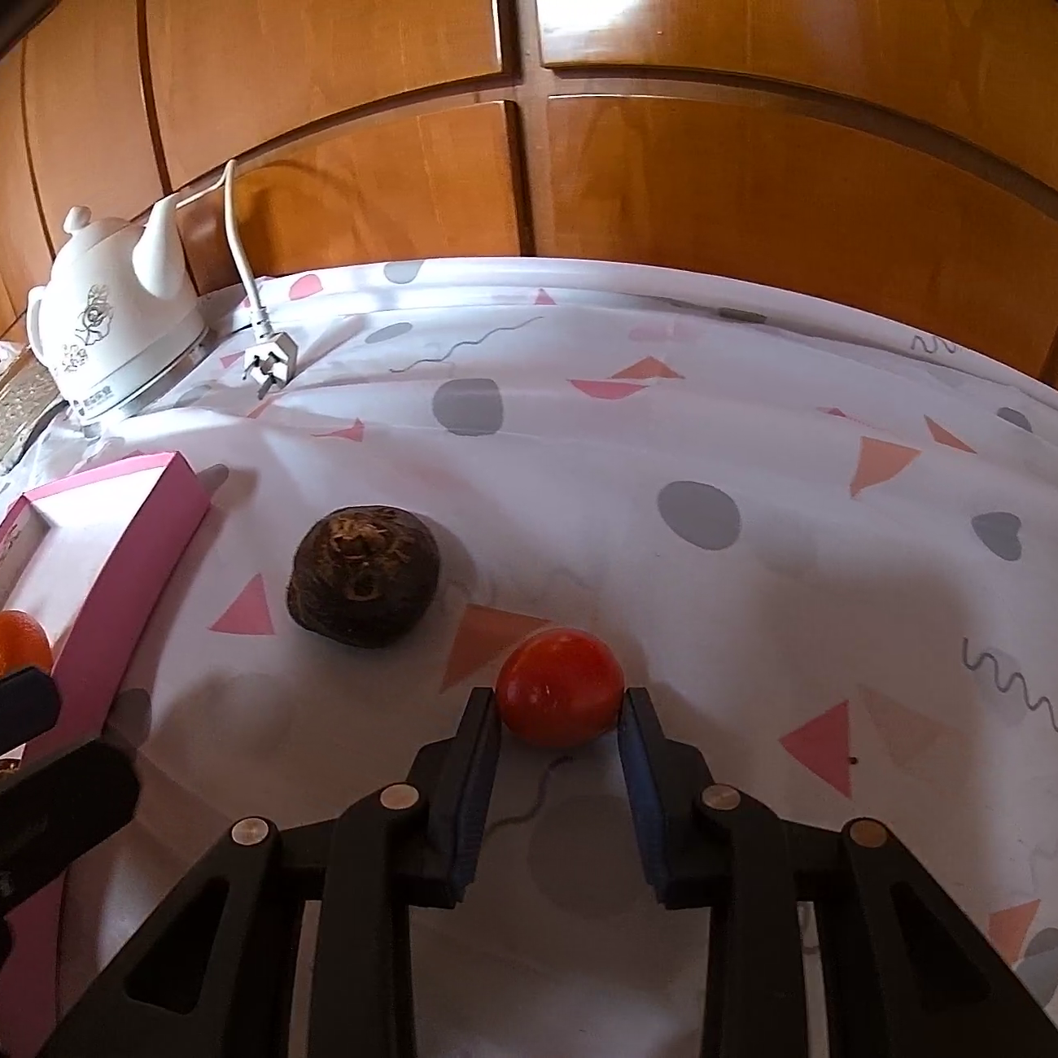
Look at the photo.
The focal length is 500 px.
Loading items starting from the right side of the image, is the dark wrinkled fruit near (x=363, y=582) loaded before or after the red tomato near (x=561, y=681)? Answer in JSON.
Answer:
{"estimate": "after"}
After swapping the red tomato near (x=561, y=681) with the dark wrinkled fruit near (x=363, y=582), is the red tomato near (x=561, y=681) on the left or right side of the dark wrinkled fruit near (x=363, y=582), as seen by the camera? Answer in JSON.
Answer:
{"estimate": "left"}
